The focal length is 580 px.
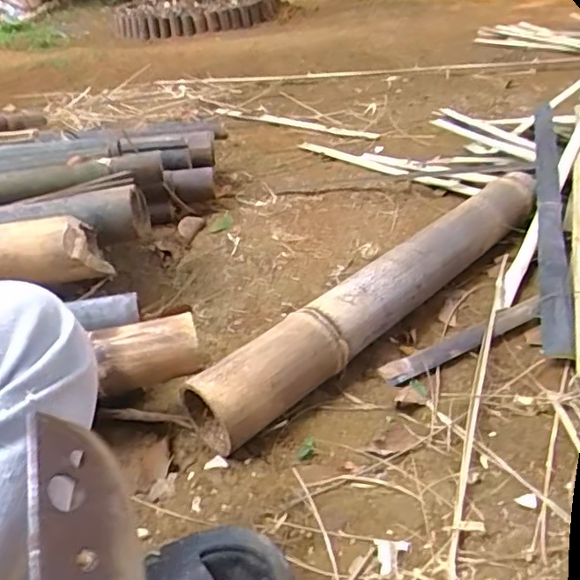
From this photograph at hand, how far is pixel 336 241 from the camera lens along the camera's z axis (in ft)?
3.647

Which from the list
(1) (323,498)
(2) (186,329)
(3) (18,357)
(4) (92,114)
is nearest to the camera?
(3) (18,357)

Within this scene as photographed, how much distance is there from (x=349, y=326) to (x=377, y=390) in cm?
8.9

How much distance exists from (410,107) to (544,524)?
69.75 inches

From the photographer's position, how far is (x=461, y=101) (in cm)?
210.3

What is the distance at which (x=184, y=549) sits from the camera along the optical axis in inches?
16.60

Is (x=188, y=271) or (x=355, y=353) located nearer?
(x=355, y=353)

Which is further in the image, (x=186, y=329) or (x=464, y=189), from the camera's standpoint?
(x=464, y=189)

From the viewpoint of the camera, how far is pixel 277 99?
232.3cm

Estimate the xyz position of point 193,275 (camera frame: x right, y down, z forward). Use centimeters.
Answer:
(-17.7, -2.7, 105.5)

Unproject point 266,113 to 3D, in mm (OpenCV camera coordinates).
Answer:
(-88, -666, 2170)

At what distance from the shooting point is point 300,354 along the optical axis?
0.677m

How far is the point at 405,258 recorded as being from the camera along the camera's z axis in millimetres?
828

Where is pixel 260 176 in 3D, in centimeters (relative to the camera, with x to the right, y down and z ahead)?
(-7.9, -30.4, 154.6)

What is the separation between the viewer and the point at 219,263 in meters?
1.086

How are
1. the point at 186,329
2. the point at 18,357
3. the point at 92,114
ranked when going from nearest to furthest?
the point at 18,357
the point at 186,329
the point at 92,114

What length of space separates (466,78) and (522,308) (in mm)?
1876

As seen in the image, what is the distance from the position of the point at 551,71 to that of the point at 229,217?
5.878 feet

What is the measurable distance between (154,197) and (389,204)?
0.509 metres

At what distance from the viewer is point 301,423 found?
0.677m

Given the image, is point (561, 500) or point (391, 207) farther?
point (391, 207)

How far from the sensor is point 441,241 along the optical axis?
0.873 metres

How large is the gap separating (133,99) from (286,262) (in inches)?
71.01
